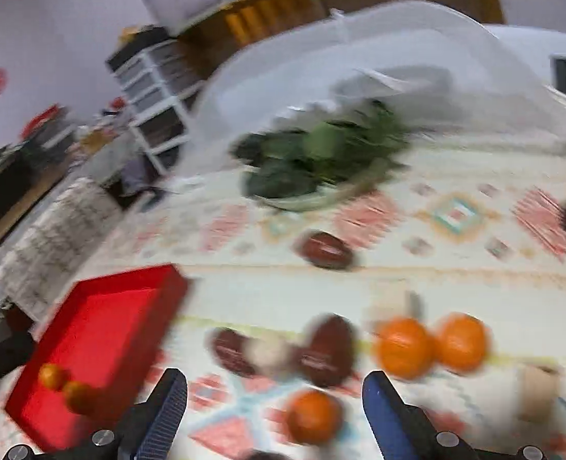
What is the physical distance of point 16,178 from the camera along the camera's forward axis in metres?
1.058

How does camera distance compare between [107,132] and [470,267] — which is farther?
[107,132]

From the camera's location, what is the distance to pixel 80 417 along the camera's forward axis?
0.231 meters

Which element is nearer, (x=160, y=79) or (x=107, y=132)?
(x=160, y=79)

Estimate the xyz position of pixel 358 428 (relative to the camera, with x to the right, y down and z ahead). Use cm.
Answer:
(4.6, 11.3, 15.4)

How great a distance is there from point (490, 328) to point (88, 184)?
0.957 metres

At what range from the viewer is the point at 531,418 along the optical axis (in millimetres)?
112

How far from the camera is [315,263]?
27.0cm

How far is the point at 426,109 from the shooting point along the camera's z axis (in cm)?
35.6

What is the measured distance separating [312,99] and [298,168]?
24.1 centimetres

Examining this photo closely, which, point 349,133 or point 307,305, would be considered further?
point 349,133

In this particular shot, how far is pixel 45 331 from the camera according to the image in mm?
341

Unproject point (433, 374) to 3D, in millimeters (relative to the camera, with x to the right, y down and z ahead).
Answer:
(93, 83, 162)

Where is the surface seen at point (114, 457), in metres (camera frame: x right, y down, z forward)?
(-0.044, 0.056, 0.057)

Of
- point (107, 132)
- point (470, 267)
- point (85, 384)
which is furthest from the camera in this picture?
point (107, 132)

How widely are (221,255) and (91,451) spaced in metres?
0.303

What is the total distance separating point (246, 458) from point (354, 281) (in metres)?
0.157

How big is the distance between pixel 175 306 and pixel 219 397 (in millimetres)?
123

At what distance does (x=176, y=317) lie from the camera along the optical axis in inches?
11.72

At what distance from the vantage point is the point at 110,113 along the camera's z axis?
164.9 centimetres

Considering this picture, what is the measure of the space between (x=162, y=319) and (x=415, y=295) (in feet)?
0.749

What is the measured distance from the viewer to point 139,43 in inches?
49.18

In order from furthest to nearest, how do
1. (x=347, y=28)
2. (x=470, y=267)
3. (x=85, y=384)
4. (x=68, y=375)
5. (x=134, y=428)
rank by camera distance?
(x=347, y=28)
(x=68, y=375)
(x=85, y=384)
(x=470, y=267)
(x=134, y=428)
